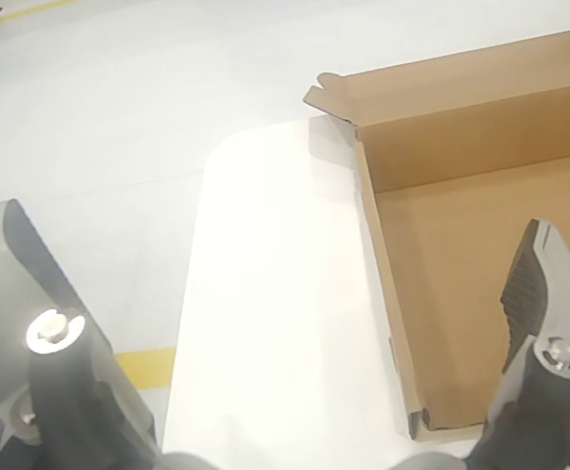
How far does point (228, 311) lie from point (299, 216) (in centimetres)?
10.7

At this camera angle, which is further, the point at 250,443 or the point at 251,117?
the point at 251,117

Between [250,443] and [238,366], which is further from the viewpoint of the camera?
[238,366]

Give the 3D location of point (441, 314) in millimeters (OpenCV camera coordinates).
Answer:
(114, 58, 320)

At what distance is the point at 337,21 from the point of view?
1.908 metres

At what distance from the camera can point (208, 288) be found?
1.270 feet

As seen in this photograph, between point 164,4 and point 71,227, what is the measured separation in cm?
153.0

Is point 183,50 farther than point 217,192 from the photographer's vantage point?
Yes

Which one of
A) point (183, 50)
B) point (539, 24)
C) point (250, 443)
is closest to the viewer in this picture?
point (250, 443)

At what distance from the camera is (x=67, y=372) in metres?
0.078

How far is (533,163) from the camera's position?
0.376 m

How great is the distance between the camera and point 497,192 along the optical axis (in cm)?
36.7

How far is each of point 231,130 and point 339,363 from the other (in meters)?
1.437

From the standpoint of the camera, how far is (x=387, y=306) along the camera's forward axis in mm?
263

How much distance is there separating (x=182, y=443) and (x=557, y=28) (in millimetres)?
1853

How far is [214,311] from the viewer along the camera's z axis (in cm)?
37.3

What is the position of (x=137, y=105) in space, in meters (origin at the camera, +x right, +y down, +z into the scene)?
(-0.629, -0.554, 1.899)

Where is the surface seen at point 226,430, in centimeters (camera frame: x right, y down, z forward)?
(-4.0, 13.4, 31.5)

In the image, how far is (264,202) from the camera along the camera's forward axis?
1.420ft

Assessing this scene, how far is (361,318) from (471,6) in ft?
6.074

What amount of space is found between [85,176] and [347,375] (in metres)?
1.638

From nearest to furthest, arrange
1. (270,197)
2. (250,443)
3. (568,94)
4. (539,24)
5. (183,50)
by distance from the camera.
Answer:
(250,443) < (568,94) < (270,197) < (539,24) < (183,50)

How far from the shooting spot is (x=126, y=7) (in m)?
2.518
